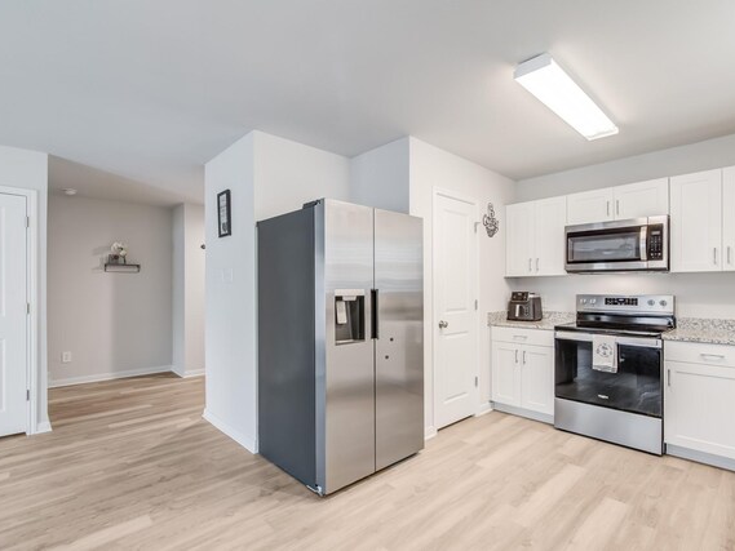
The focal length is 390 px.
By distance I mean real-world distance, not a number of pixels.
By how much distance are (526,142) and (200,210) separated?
175 inches

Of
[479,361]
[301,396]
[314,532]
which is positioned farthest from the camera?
[479,361]

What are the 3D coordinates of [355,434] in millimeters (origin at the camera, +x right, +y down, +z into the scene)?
(-72, 1010, 2499)

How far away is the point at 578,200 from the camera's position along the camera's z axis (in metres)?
3.59

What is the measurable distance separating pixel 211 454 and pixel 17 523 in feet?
3.57

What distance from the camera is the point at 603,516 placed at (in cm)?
213

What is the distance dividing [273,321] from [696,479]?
3.01 m

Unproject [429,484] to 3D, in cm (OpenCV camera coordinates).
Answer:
(40, 134, 250)

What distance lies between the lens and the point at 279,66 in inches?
84.5

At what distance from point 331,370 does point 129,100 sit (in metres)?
2.13

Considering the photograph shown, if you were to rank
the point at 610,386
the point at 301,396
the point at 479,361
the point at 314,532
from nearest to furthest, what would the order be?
the point at 314,532 < the point at 301,396 < the point at 610,386 < the point at 479,361

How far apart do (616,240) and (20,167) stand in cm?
514

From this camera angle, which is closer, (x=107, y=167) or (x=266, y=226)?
(x=266, y=226)

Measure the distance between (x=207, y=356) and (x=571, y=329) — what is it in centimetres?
331

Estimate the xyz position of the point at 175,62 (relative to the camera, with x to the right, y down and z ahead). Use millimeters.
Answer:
(-1017, -1129, 2105)

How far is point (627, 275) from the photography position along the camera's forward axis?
11.7 ft

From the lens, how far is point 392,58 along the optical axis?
2071mm

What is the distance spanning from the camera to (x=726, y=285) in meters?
3.07

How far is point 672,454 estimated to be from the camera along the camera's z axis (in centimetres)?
283

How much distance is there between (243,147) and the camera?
3.16m

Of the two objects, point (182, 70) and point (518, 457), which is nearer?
point (182, 70)

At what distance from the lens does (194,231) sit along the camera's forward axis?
562 cm
